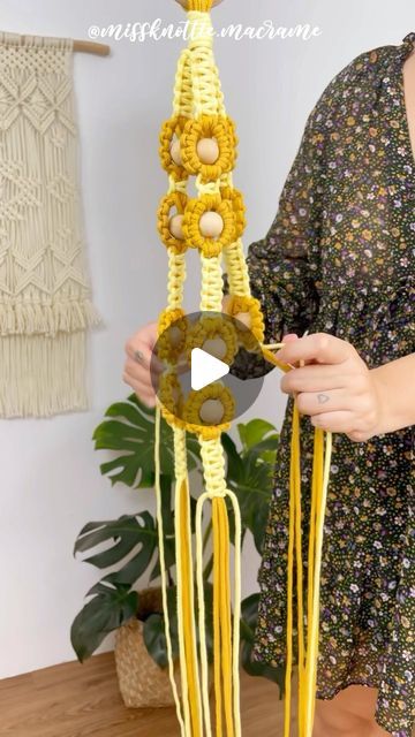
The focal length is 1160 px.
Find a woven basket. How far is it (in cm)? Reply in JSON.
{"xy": [141, 670], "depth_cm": 236.7}
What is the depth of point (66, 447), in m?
2.541
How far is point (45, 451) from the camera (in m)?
2.512
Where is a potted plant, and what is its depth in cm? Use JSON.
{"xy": [144, 557], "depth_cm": 233.6}
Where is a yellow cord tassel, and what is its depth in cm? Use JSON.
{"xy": [187, 612], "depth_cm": 133.1}
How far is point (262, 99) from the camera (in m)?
2.558
